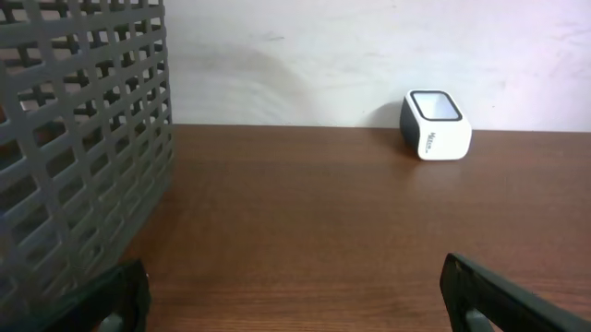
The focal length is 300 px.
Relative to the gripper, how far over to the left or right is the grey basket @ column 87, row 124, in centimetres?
15 centimetres left.
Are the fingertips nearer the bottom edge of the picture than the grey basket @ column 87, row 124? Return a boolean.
True.
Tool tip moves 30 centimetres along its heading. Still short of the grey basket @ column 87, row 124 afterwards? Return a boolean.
False
